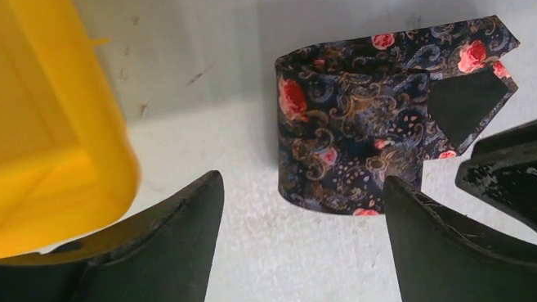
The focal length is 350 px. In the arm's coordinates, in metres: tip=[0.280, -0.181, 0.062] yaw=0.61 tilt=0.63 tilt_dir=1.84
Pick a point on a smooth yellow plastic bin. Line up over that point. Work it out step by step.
Smooth yellow plastic bin: at (49, 174)
Where the gripper would land: (291, 167)
Offset right in the image ≈ -0.110 m
Offset up in the image ≈ -0.001 m
Image right, in the arm's axes = (cos(yaw), sin(yaw)) = (cos(0.61), sin(0.61)) = (0.820, 0.573)
Image up, in the arm's axes = (-sin(yaw), cos(yaw)) = (-0.573, 0.820)
Move = offset right * image right + offset up * image up = -0.110 * (0.820, 0.573) + (-0.001) * (-0.573, 0.820) = (-0.090, -0.064) m
Goal = tip + move = (0.280, -0.181) + (-0.090, -0.064) = (0.190, -0.245) m
Length of the move = sqrt((-0.090)^2 + (-0.064)^2) = 0.110 m
Lined up before the move (within 0.02 m)? 0.110 >= 0.02, so no
